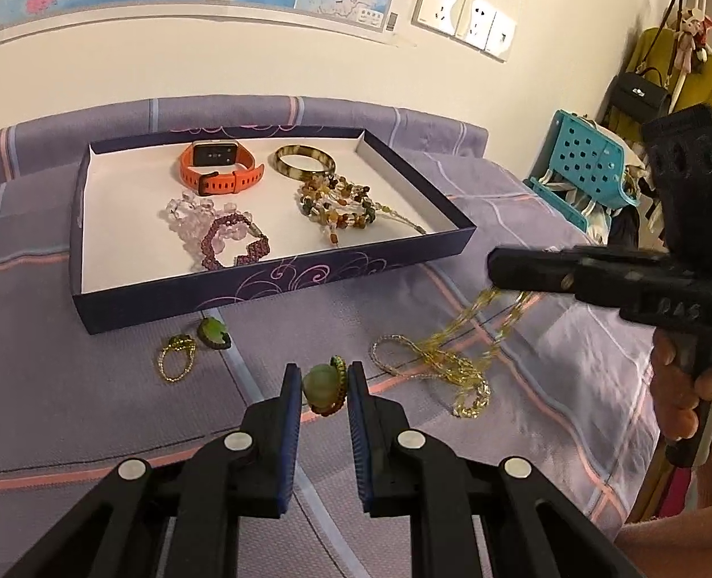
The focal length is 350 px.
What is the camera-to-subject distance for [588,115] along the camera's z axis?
852mm

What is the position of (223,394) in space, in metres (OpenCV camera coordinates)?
(-0.063, 0.051, 0.156)

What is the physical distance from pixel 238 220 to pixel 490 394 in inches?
8.02

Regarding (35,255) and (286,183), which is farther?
(286,183)

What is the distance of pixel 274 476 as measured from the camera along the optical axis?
2.76 inches

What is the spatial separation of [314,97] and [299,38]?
0.278 feet

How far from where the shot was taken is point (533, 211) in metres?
0.446

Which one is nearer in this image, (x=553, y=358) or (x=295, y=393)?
(x=295, y=393)

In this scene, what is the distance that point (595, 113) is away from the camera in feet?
2.864

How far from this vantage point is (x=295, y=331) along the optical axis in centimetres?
19.5

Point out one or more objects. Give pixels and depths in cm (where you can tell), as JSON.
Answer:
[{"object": "orange watch", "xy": [217, 172]}, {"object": "green bead ring", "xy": [323, 386]}, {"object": "purple bracelet", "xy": [230, 243]}, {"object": "bangle", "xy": [305, 163]}, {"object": "necklace", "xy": [455, 357]}, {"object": "dark blue tray", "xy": [262, 289], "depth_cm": 19.9}]

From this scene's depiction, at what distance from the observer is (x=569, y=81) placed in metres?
0.672

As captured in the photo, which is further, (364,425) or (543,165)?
(543,165)

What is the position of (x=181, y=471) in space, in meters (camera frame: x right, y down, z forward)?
(-0.040, 0.044, 0.067)

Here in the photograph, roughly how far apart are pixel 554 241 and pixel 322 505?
1.363 feet

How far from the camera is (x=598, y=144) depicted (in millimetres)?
677

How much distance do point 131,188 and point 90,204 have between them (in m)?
0.038

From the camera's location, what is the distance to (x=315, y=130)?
343 mm
